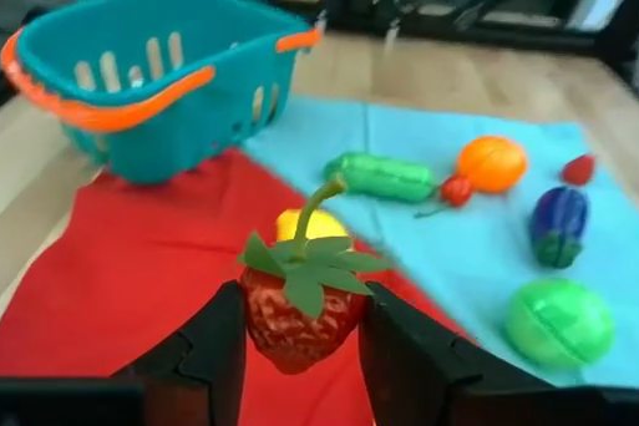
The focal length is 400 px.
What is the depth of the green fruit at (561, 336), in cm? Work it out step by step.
Real size ≈ 4.7 cm
Opposite edges: (561, 279), (561, 368)
Size in the image = 368 - 279 = 89 px
Distance from the camera = focal length × real size / size in the image = 400 × 4.7 / 89 = 21.1 cm
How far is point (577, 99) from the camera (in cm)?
48.5
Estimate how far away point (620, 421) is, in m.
0.035
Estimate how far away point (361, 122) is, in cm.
41.1
